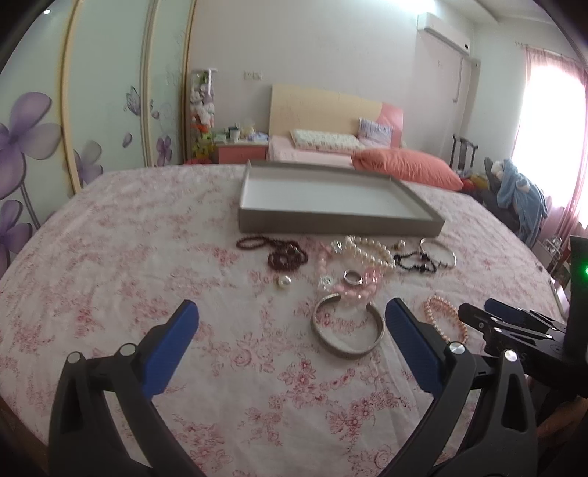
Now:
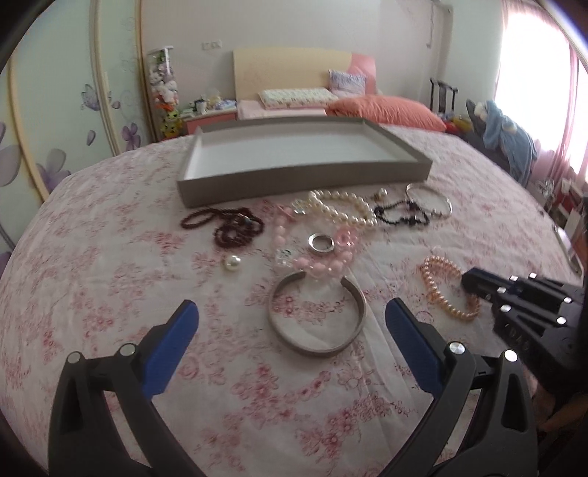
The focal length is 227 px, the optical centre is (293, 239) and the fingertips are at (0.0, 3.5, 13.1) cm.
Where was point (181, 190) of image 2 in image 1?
[239, 216]
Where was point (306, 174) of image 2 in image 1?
[342, 221]
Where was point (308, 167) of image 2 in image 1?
[345, 216]
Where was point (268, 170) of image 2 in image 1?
[313, 214]
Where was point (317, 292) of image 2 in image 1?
[348, 312]
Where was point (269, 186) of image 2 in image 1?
[311, 226]
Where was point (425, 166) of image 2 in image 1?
[438, 224]
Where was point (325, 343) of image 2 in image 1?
[352, 349]
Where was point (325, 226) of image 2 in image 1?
[356, 264]
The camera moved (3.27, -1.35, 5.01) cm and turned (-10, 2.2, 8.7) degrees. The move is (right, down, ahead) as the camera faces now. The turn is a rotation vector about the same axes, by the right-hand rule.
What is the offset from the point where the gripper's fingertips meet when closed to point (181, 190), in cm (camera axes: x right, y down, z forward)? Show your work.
In image 1: (239, 216)
Lens distortion: too large to triangulate
Estimated depth ≈ 20.5 cm
Right of the camera ≈ -11.3 cm
Down from the camera ≈ -5.0 cm
From the fingertips = (right, down, depth) − fingertips = (-11.3, -5.0, 20.5) − (0.0, 3.5, 13.1) = (-11.3, -8.5, 7.4) cm
Between the fingers? no
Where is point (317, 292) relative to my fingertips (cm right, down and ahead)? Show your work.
In image 1: (348, 312)
Lens distortion: too large to triangulate
Estimated depth ≈ 15.8 cm
Right of the camera ≈ 1.8 cm
Down from the camera ≈ 3.8 cm
From the fingertips = (right, down, depth) − fingertips = (1.8, 3.8, 15.8) − (0.0, 3.5, 13.1) = (1.8, 0.3, 2.7) cm
Between the fingers? no
